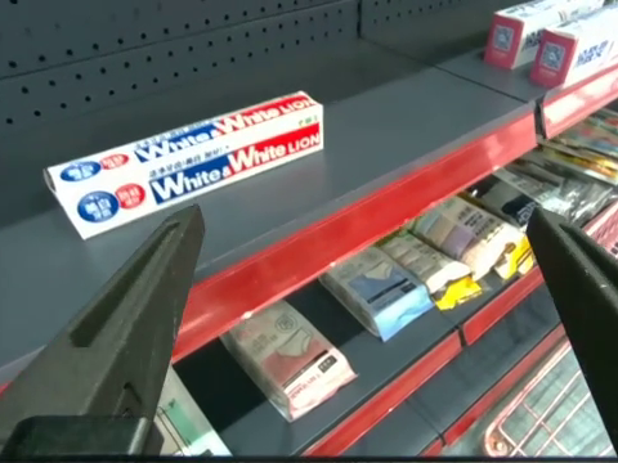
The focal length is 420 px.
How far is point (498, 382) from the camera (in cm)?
102.1
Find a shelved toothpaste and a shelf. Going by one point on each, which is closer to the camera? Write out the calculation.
Shelved toothpaste: at (189, 162), depth: about 29.8 cm
Shelf: at (415, 116), depth: about 40.5 cm
Depths: 29.8 < 40.5
Closer: shelved toothpaste
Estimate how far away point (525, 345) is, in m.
1.097
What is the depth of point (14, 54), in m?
0.375
